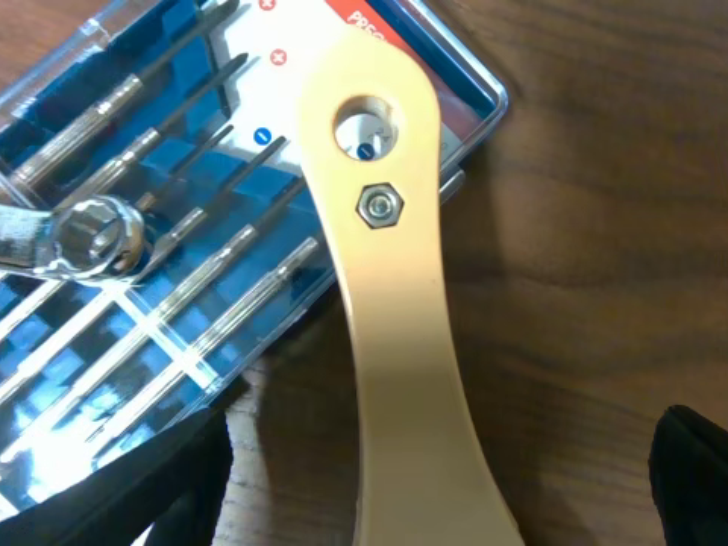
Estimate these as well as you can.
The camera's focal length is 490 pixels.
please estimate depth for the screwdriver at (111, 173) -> roughly 10.4 cm
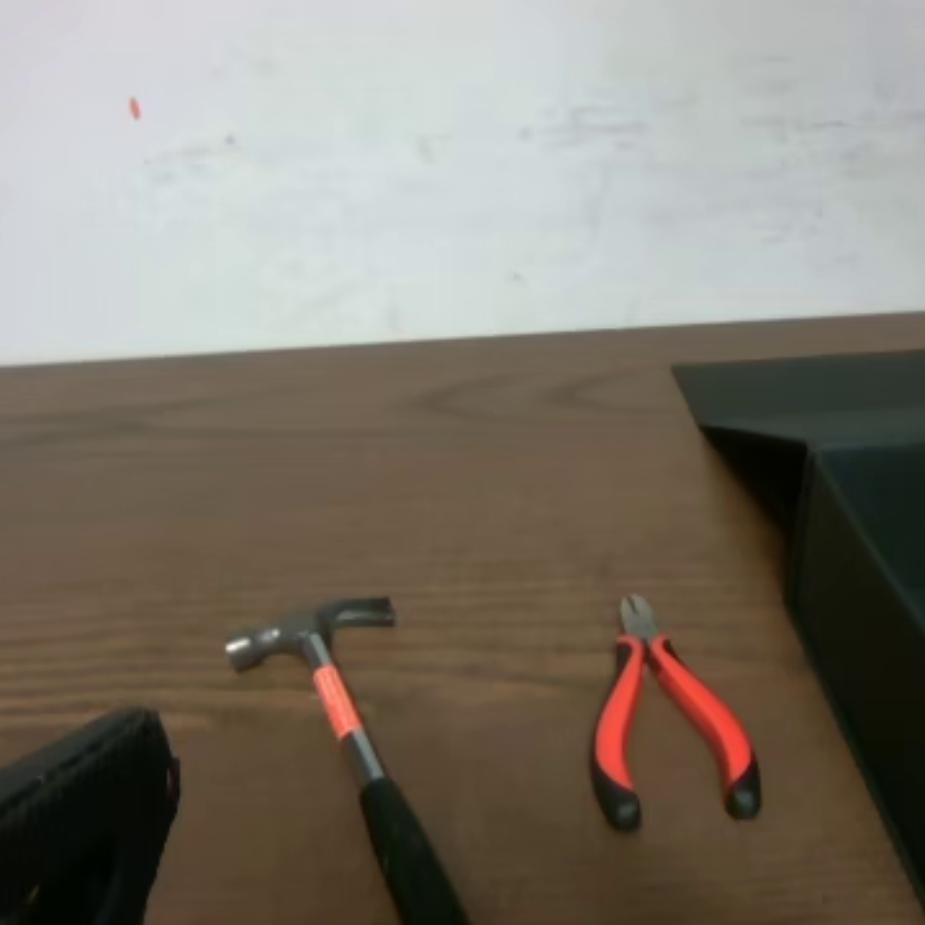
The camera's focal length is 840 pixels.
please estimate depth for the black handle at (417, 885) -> roughly 24.9 cm
